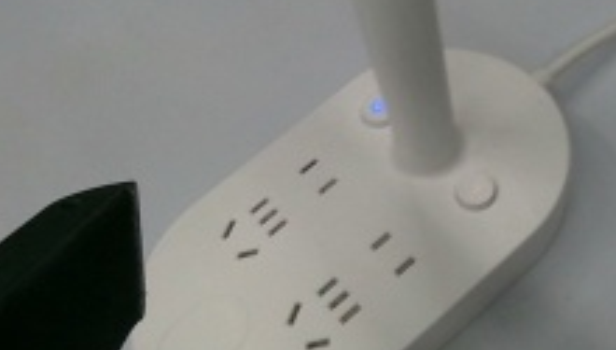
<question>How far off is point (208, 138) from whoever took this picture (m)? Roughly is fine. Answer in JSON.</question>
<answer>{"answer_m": 0.30}</answer>
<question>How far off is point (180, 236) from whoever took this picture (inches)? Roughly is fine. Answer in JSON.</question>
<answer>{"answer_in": 9}</answer>
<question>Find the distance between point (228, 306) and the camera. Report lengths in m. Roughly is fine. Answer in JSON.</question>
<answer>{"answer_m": 0.22}</answer>
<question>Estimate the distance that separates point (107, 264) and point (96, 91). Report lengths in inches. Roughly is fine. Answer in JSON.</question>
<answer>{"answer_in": 11}</answer>
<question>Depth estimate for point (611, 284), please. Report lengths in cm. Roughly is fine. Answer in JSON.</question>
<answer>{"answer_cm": 21}</answer>
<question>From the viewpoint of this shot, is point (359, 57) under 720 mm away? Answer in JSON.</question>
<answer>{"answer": true}</answer>
